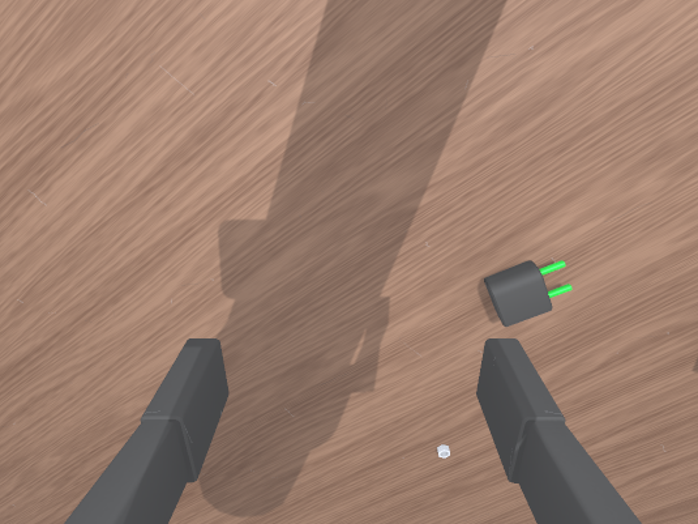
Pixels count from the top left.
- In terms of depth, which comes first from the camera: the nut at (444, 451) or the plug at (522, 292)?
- The plug
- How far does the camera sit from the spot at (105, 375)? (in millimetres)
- Roughly 302 millimetres
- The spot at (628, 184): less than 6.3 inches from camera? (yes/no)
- No
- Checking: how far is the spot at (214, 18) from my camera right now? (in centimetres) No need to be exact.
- Roughly 19 centimetres
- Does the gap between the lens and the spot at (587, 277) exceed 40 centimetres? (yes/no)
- No
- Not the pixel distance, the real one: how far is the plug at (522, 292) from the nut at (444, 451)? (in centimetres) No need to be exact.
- Roughly 18 centimetres
